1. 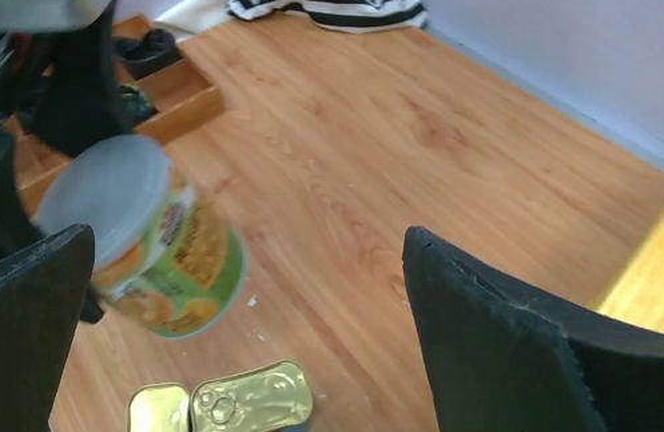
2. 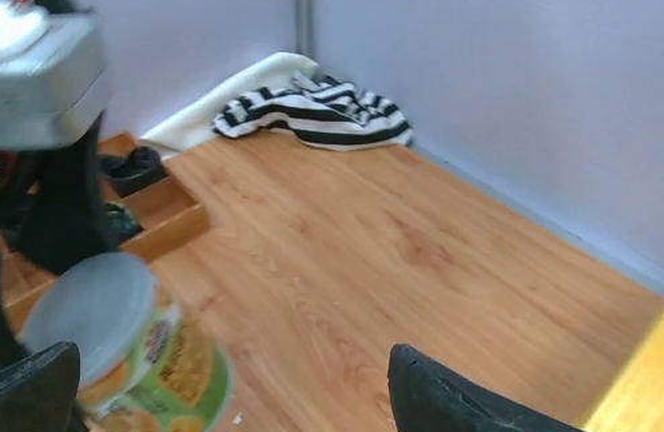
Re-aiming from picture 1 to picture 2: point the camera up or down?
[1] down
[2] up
[2] up
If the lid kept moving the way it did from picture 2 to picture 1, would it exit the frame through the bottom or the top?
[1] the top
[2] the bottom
[1] the top
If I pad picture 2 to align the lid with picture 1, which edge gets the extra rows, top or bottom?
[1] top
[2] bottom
[2] bottom
